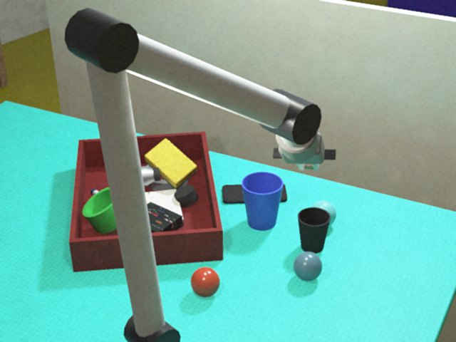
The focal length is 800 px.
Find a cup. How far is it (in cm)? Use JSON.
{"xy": [262, 204], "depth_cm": 164.4}
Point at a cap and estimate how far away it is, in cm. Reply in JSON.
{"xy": [186, 196], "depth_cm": 173.6}
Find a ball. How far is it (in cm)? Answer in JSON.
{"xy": [308, 266], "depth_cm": 151.8}
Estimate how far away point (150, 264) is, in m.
1.115
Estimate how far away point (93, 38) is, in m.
0.896
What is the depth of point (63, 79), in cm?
241.5
